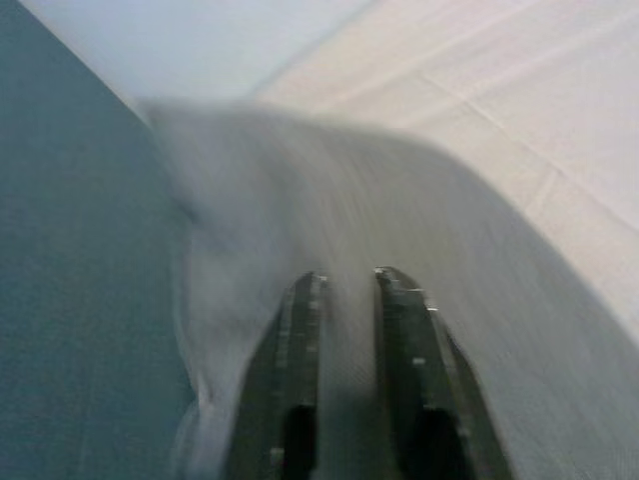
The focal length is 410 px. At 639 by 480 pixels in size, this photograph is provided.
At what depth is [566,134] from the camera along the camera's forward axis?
0.334m

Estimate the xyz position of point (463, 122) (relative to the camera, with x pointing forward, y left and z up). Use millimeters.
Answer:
(409, -142, 120)

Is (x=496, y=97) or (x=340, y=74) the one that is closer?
(x=496, y=97)

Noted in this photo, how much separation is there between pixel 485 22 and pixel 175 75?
0.460 meters

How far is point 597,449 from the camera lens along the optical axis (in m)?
0.097

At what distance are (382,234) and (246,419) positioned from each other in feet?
0.265

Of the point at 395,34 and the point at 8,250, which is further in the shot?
the point at 395,34

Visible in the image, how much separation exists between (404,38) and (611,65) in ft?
0.946

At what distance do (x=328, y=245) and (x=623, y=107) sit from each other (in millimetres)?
324

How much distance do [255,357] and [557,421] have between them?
7.9cm

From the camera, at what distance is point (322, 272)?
0.391 feet

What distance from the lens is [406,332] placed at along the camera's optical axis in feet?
0.267

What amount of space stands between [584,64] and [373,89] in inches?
9.55

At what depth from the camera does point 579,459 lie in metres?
0.096

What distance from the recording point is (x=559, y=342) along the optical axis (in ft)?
0.386

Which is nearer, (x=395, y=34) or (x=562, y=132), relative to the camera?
(x=562, y=132)

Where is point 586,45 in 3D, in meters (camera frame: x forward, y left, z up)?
(0.381, -0.250, 0.185)

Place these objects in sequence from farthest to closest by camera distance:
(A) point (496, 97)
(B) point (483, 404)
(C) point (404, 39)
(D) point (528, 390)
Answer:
1. (C) point (404, 39)
2. (A) point (496, 97)
3. (D) point (528, 390)
4. (B) point (483, 404)

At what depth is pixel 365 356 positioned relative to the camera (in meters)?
0.099

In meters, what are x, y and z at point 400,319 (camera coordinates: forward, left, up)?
(0.085, -0.016, -0.017)

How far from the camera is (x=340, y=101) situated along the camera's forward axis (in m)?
0.558

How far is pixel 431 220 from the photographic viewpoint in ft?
0.473

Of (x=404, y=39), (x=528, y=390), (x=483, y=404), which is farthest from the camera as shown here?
(x=404, y=39)
